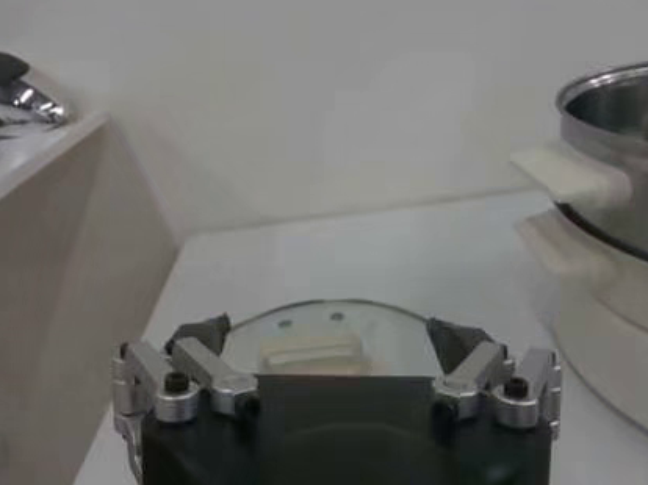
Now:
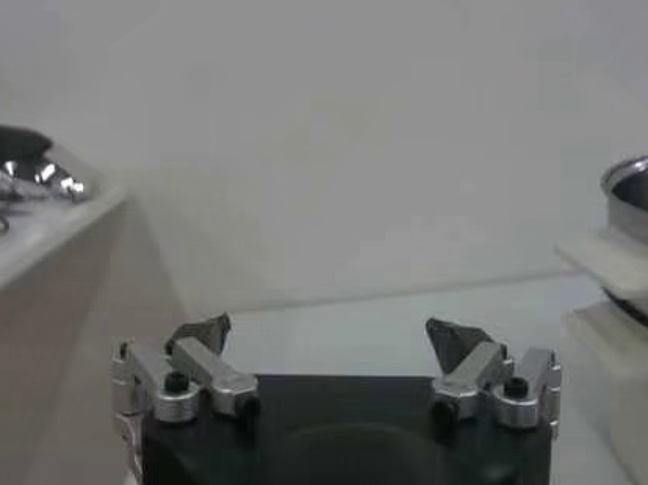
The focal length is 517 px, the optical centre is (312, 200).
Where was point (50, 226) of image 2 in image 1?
[34, 149]
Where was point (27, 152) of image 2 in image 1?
[4, 76]
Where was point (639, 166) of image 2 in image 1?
[594, 83]
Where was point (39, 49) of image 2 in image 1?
out of view
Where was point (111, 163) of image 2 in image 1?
[89, 86]
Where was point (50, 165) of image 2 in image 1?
[29, 89]
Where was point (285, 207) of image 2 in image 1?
[263, 127]
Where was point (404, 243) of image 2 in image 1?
[379, 161]
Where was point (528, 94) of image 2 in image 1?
[501, 12]
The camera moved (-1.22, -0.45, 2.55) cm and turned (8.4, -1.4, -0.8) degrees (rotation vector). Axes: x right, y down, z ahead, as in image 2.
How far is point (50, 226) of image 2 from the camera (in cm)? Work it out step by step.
Match in image 1: (34, 149)
Lens distortion: small
With the camera's turn undone = (34, 149) rotated by (-8.4, 1.4, 0.8) degrees = (51, 221)
Disparity in y = 221 - 226 = -5 px, too small to triangulate
Depth ≈ 53.6 cm
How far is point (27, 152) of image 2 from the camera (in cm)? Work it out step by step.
Match in image 1: (4, 76)
Lens distortion: small
With the camera's turn undone = (4, 76) rotated by (-8.4, 1.4, 0.8) degrees = (29, 151)
Disparity in x = 29 - 27 = 2 px, too small to triangulate
Depth ≈ 62.8 cm
